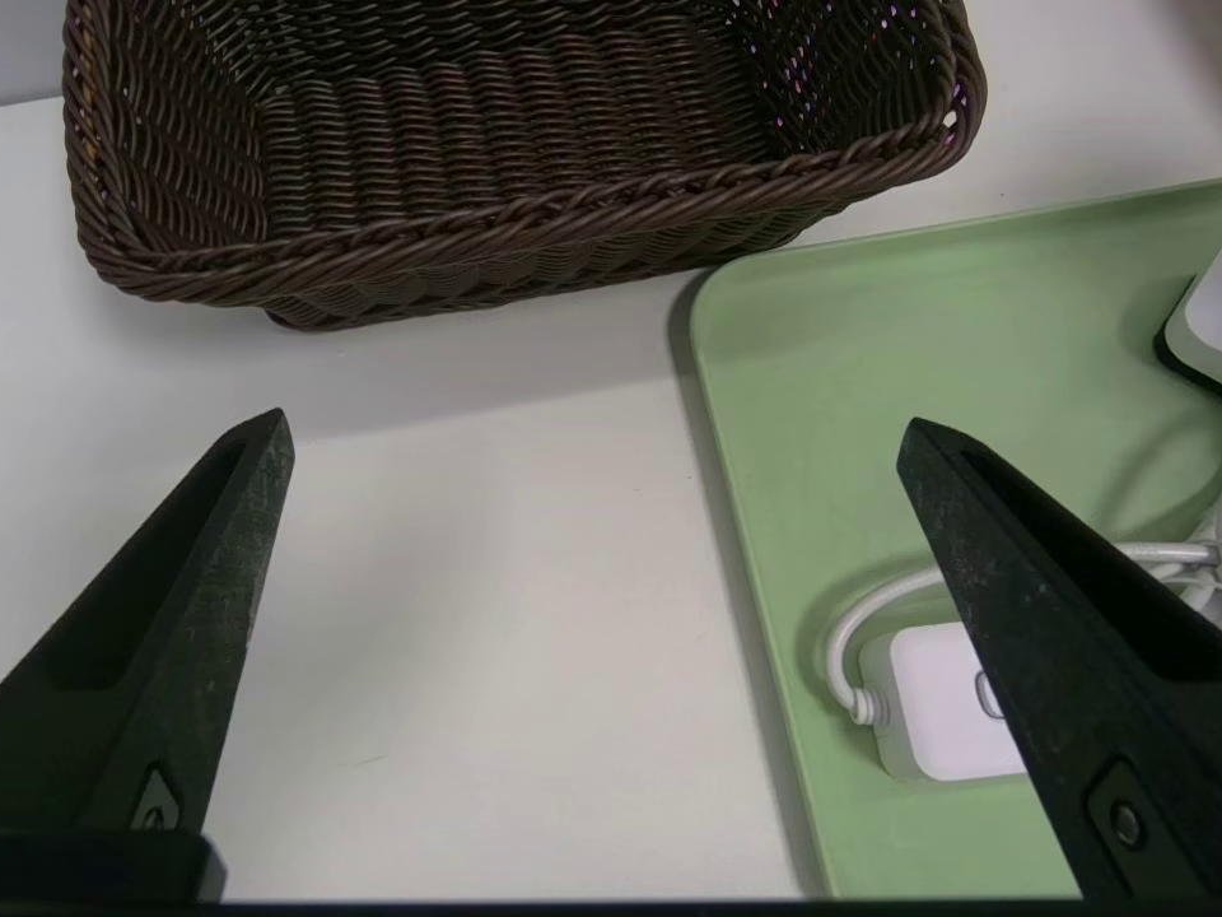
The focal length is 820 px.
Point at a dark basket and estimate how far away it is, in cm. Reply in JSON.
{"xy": [358, 161], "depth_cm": 37.5}
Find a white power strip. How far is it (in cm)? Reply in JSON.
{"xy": [946, 743], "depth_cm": 25.5}
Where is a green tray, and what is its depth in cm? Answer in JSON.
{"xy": [974, 326], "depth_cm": 33.8}
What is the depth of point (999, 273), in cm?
34.6
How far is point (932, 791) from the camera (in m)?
0.278
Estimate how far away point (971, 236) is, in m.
0.349
